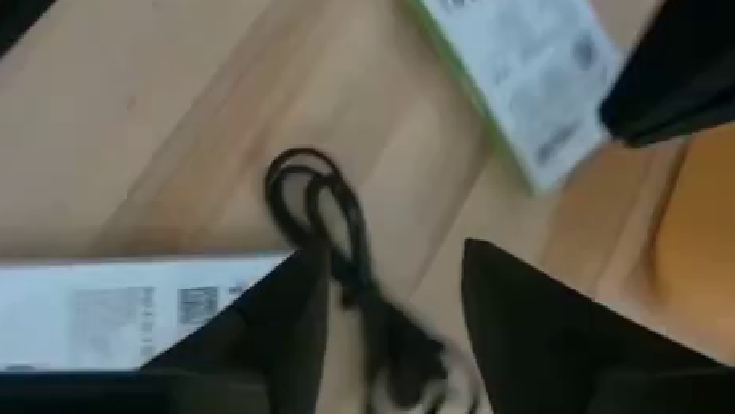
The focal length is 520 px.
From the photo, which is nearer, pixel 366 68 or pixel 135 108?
pixel 135 108

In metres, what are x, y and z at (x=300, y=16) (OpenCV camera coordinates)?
(-0.031, -0.088, 0.236)

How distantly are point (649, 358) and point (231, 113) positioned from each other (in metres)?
0.191

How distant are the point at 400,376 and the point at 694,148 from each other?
208 millimetres

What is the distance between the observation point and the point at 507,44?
24.4 cm

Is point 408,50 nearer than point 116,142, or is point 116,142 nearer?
point 116,142

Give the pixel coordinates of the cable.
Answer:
(355, 273)

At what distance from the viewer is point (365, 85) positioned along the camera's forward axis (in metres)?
0.243

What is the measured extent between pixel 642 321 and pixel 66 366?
0.269 metres

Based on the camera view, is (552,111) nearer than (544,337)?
No

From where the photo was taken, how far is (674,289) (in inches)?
10.51

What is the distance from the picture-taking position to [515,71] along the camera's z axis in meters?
0.244

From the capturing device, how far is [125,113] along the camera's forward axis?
204mm

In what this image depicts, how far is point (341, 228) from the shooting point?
9.10 inches

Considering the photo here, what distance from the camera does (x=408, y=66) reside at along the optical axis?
25.2cm

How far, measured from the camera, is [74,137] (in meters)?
0.197

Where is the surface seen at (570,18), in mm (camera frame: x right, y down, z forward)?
(101, -94, 257)

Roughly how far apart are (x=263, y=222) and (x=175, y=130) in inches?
2.05
